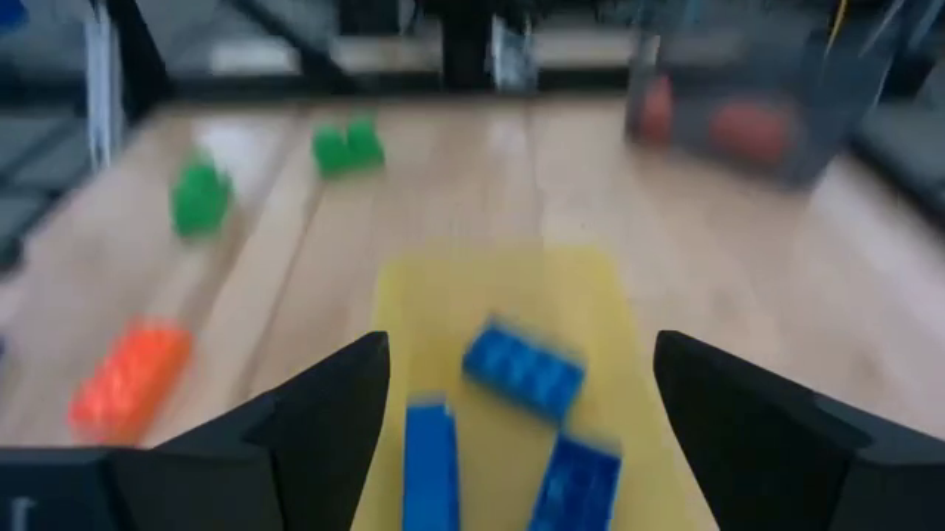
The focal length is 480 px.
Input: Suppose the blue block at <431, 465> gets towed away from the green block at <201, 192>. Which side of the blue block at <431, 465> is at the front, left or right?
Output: right
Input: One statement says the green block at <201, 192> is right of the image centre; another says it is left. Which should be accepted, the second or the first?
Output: the second
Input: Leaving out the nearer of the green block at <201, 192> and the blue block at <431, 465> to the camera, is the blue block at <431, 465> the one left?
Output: no
